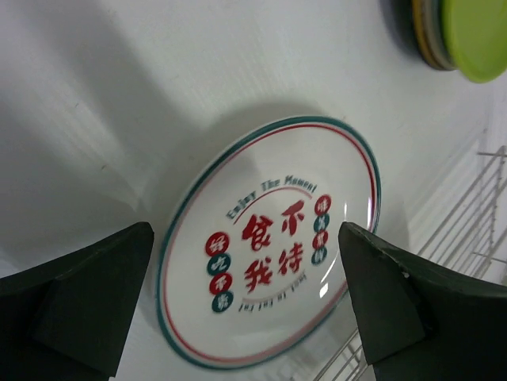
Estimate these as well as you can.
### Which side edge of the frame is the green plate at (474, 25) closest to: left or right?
Right.

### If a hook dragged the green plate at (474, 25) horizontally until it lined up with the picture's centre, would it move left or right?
Left.

